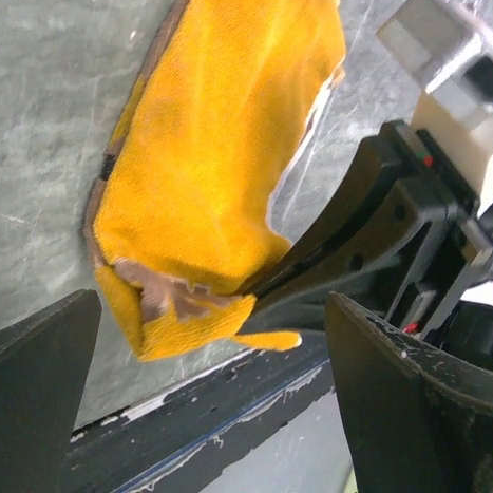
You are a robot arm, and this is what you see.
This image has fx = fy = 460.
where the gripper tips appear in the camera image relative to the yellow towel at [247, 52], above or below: below
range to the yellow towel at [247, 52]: 23.4 centimetres
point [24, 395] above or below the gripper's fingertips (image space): below
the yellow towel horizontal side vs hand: right
